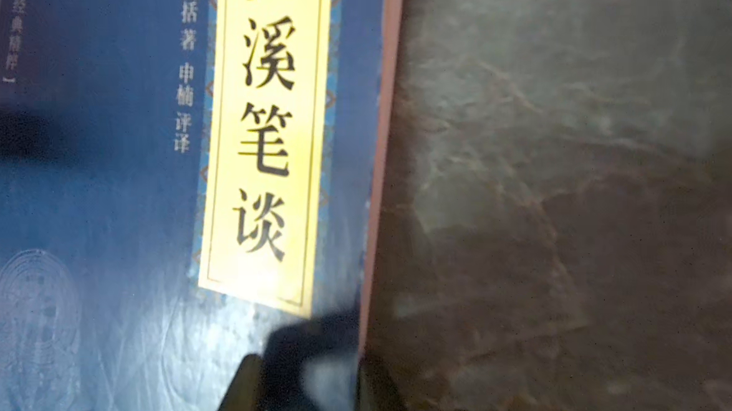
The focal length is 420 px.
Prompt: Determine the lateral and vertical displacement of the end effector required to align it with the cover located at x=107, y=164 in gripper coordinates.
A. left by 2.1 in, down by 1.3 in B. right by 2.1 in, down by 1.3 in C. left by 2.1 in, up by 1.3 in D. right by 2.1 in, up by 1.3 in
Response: C

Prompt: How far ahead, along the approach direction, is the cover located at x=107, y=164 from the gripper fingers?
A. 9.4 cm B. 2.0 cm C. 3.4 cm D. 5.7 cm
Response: C

